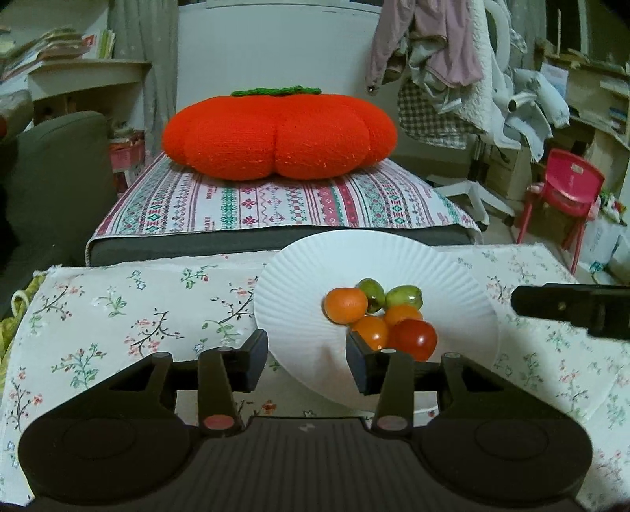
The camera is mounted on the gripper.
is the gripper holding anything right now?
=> no, its jaws are open and it isn't holding anything.
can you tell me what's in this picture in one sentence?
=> a black gripper reaches toward a white plate of small orange, red and green tomato-like fruits on a floral cloth, with a big red-orange cushion and a cluttered room behind.
Range to the white plate at pixel (299, 272) (mm)?
=> Approximately 276 mm.
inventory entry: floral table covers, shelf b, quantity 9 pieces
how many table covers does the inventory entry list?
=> the entry lists 9 pieces.
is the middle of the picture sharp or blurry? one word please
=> sharp
